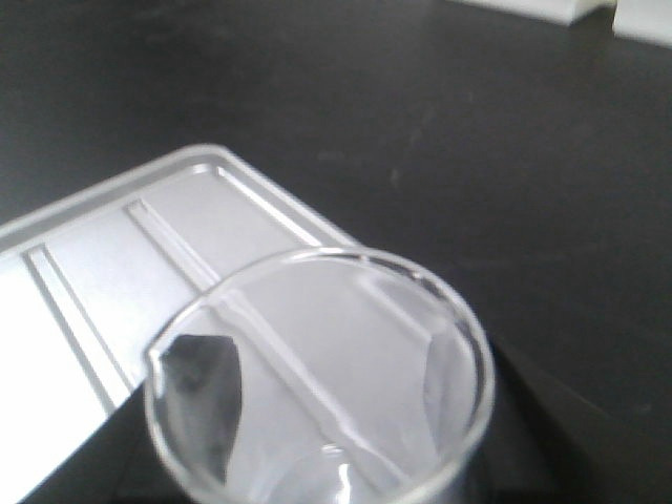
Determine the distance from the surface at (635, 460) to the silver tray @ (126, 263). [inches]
about 7.8 in
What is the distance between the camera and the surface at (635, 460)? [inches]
about 2.4 in
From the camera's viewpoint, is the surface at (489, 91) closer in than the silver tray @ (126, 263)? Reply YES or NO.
NO
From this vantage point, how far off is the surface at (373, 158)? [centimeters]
about 27.6 cm
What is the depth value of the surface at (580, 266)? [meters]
about 0.208 m
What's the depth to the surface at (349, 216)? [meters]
about 0.238 m
